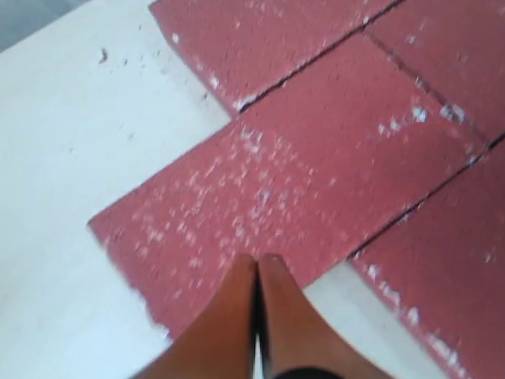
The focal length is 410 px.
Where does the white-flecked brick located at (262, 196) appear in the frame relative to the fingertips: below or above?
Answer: In the frame, the white-flecked brick located at (262, 196) is above the fingertips.
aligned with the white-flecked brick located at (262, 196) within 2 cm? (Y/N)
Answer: N
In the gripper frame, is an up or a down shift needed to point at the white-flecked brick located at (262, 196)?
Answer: Shift down.
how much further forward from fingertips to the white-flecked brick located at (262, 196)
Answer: Roughly 14.2 cm ahead of the tips.
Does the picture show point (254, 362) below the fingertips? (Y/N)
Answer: Y.
